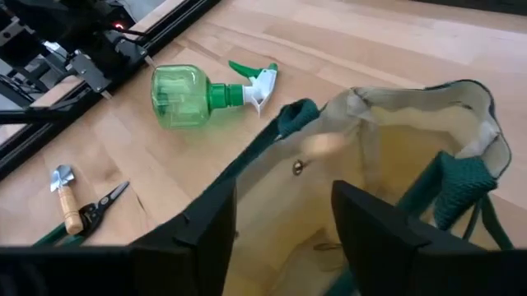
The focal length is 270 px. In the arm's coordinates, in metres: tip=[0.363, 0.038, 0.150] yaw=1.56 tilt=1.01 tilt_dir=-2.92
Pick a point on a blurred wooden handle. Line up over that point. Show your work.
Blurred wooden handle: pixel (324, 144)
Where the gripper would land: (336, 265)
Error right in the picture ≈ 0.014 m (measured parallel to the ground, though from here the point appears left of the landing spot)
Error up in the picture ≈ 0.047 m
Picture right, in the arm's axes = (cos(yaw), sin(yaw)) = (cos(1.56), sin(1.56)) = (0.011, 1.000)
Picture up, in the arm's axes = (-sin(yaw), cos(yaw)) = (-1.000, 0.011)
Move = error right · picture right + error up · picture up = 0.014 · (0.011, 1.000) + 0.047 · (-1.000, 0.011) = (-0.047, 0.015) m
New position = tip + move = (0.363, 0.038) + (-0.047, 0.015) = (0.316, 0.053) m
Length of the move = √((-0.047)² + 0.015²) = 0.049 m
Lined up before moving (within 0.02 m)? 0.049 ≥ 0.02, so no
